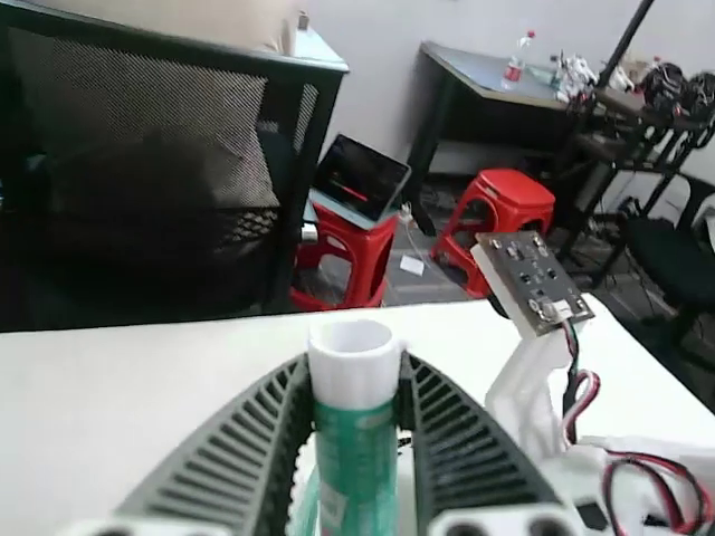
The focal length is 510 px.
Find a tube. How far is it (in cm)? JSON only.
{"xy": [352, 448], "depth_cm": 12.0}
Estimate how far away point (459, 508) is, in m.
0.083
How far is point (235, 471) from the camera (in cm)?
9.0
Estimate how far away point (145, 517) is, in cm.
8.0
